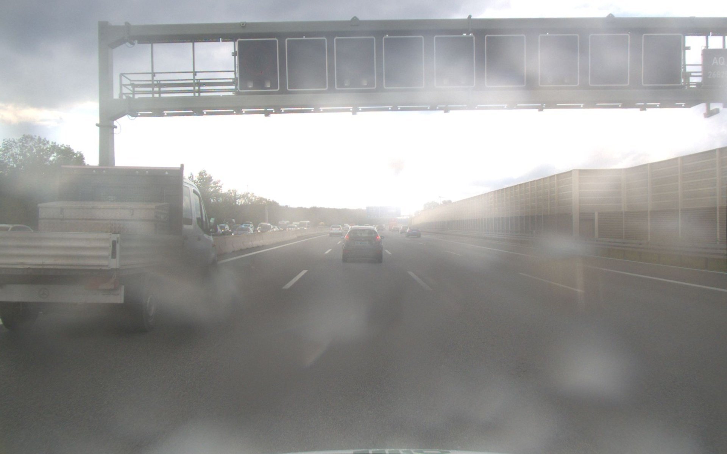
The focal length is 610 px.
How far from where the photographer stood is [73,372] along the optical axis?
6238mm

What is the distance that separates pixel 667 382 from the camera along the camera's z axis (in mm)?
6073

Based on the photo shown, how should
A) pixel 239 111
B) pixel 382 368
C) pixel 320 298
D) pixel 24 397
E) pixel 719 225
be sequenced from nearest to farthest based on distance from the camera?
pixel 24 397 → pixel 382 368 → pixel 320 298 → pixel 239 111 → pixel 719 225

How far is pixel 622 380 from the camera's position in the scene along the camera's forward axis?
20.1 ft

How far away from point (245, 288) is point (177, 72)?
1126cm

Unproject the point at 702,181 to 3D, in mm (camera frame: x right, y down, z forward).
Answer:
(19079, -2298, 34991)

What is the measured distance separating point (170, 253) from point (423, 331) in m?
4.00

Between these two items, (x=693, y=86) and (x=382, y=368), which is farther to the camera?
(x=693, y=86)

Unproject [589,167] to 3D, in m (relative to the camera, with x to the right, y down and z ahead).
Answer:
(16.35, -3.97, 45.38)

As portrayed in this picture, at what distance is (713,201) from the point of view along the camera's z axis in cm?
3396

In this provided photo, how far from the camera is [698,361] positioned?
696 centimetres

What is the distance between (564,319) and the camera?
33.3ft

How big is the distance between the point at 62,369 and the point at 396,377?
3.47m

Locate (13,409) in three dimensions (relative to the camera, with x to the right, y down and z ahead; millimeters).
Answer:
(-3010, 1498, 5163)

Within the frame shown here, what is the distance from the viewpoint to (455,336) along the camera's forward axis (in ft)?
27.6

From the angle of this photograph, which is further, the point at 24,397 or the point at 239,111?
the point at 239,111

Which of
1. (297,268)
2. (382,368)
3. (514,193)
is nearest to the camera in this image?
(382,368)

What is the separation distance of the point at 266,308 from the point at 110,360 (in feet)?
14.5

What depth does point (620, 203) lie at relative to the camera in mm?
45240

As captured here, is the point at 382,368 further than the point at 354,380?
Yes

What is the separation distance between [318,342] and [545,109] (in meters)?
18.4

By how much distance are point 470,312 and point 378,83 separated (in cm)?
1279

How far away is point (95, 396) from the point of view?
17.7ft
